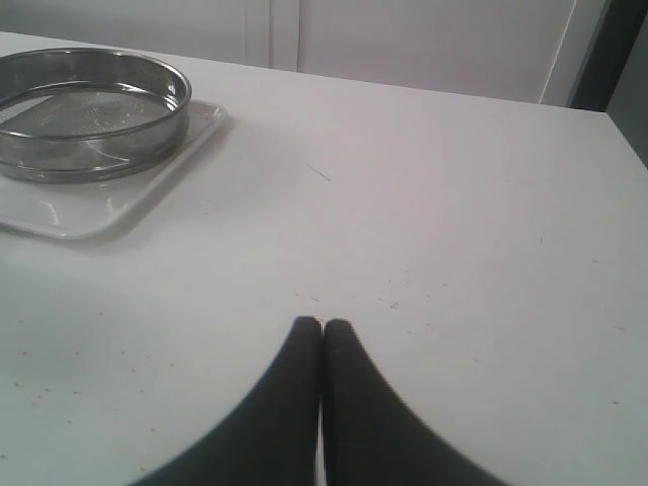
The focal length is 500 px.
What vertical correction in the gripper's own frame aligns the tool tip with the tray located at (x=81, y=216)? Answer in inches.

down 2.5 inches

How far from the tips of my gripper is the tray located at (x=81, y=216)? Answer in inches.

approximately 13.6 inches

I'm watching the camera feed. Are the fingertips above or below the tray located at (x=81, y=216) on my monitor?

below

